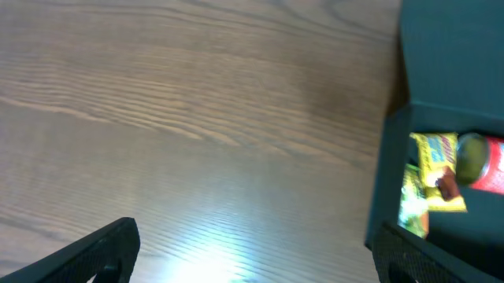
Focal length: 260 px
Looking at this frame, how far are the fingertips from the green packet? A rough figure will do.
299 millimeters from the fingertips.
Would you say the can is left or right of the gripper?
right
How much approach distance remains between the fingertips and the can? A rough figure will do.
193 millimeters along the approach axis.
